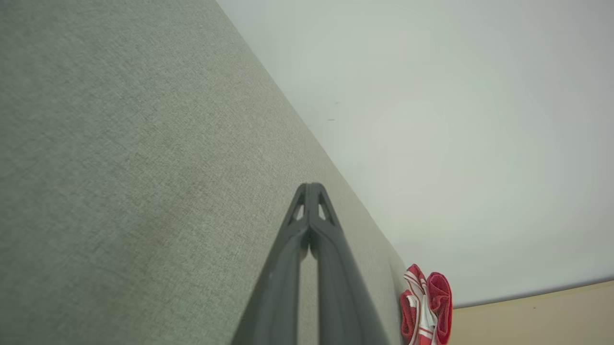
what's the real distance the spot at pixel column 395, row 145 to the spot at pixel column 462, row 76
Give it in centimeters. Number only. 21.2
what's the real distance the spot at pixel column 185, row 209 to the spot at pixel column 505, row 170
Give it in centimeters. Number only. 79.9
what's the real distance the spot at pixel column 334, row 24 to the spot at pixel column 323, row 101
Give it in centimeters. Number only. 16.2
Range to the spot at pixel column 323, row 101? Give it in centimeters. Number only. 55.8
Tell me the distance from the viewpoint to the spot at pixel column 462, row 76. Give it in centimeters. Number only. 49.4
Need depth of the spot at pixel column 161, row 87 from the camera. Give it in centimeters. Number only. 17.0
